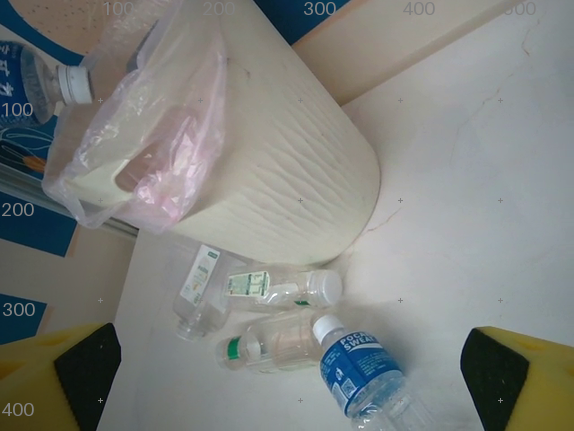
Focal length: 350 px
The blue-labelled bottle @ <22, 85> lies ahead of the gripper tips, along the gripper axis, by 209mm.
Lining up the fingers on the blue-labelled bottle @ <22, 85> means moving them 202mm left and 41mm up.
